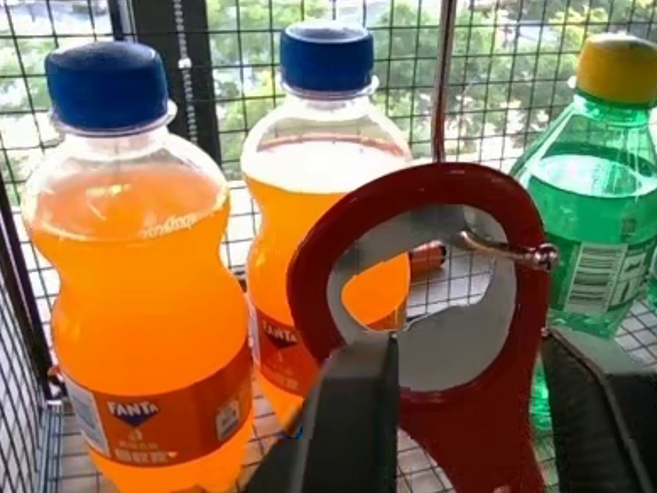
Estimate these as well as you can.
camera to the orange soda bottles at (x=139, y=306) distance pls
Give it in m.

Roughly 0.205 m.

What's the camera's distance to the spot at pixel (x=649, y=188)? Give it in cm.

Close to 23.3 cm.

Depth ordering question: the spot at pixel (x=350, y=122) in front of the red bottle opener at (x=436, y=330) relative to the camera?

no

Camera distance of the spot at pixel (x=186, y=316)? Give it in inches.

8.4 in from the camera.

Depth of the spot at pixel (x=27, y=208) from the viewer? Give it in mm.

Roughly 201 mm.

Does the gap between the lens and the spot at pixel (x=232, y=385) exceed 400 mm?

no

